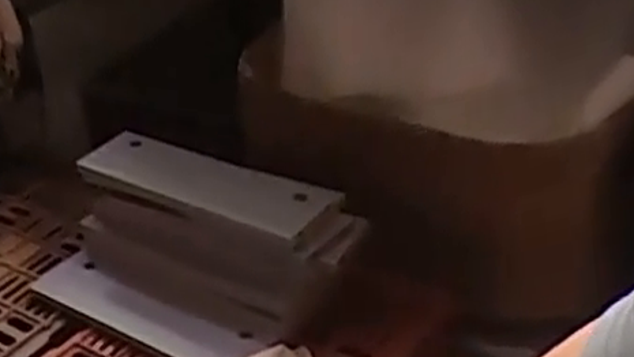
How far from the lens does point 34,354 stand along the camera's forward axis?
2.914ft

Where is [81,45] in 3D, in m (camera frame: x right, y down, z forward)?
(-0.302, -0.171, 1.195)

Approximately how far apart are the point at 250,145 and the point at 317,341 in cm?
20.1

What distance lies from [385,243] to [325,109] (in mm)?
141

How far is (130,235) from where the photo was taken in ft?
3.105

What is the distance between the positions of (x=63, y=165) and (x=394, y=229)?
1.628 ft

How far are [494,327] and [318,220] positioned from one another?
0.814 ft

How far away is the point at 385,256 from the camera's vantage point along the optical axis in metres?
0.926

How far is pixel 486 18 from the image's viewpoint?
117.4cm

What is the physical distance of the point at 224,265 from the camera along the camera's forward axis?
91.4 centimetres

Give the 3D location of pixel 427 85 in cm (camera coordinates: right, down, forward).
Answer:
(14.4, -12.3, 129.8)

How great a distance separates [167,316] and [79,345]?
9.0 centimetres

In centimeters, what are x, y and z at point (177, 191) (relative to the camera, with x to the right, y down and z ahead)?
(-13.9, 1.3, 93.4)

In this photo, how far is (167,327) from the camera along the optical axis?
901 mm

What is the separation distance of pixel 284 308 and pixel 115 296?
17.9 cm

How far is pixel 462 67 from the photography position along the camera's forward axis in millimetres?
1260

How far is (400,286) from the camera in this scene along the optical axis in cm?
94.2

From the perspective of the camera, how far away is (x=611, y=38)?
128.6 centimetres
